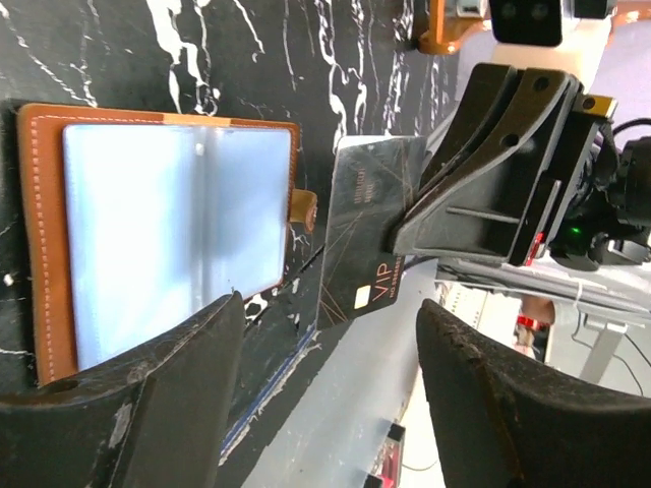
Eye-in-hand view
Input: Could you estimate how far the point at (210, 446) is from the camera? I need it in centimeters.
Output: Roughly 11.0 centimeters
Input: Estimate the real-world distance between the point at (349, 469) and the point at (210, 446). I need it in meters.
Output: Roughly 0.552 meters
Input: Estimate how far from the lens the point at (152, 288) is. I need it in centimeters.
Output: Roughly 19.3 centimeters
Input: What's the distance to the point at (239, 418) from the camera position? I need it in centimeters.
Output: Roughly 30.2 centimeters
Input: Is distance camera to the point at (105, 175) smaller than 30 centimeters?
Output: Yes
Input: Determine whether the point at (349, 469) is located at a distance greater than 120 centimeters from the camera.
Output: No
